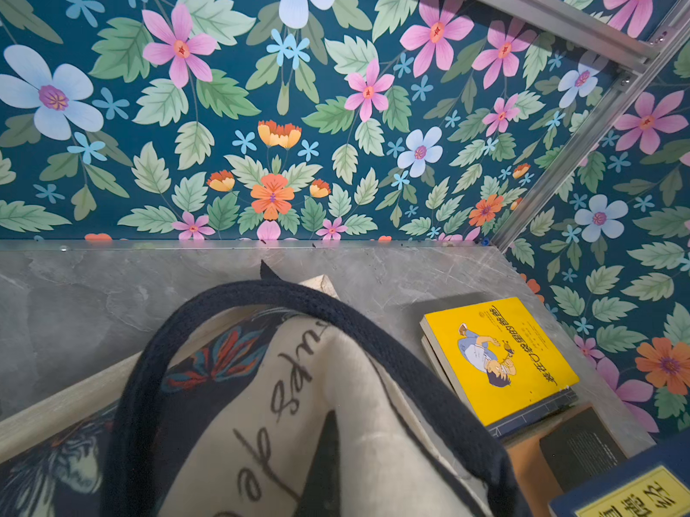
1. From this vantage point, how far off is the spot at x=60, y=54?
29.8 cm
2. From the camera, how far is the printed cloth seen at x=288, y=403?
10.8 cm
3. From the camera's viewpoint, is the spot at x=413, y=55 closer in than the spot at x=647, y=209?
Yes
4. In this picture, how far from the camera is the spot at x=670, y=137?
46.6 cm
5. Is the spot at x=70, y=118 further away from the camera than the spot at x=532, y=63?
No
